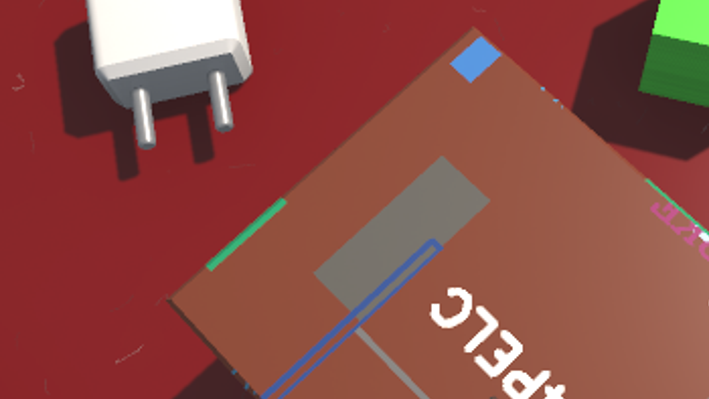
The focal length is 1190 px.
Which sits further from the lens, the plug located at 167,33 or the box located at 523,341? -> plug
Estimate the camera's range to the spot at pixel 173,122. I need it in centimetres. -> 30.1
Length of the straight line joining the plug located at 167,33 and the box located at 523,341 in centimetres? -> 13.8
What's the straight distance from the spot at pixel 410,363 over to the spot at pixel 655,67 in centimetres? -> 12.3
Is it the spot at pixel 379,126 or the spot at pixel 331,90 that's farther from the camera? -> spot at pixel 331,90
is the spot at pixel 655,67 further away than 19 cm from cam -> Yes
ok so the spot at pixel 635,43 and the spot at pixel 410,363, which one is further away from the camera in this shot -> spot at pixel 635,43
